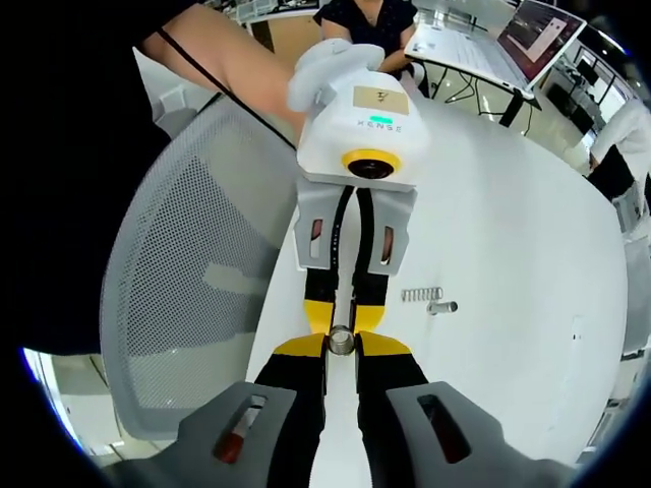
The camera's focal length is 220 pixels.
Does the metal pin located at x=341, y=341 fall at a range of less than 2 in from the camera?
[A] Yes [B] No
[B]
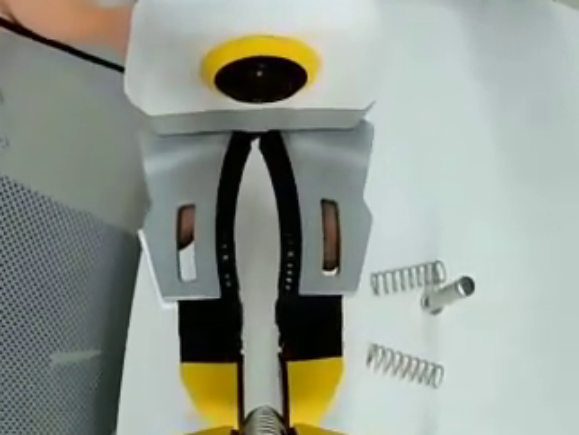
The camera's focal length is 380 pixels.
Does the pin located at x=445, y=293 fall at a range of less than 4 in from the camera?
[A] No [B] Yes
[A]
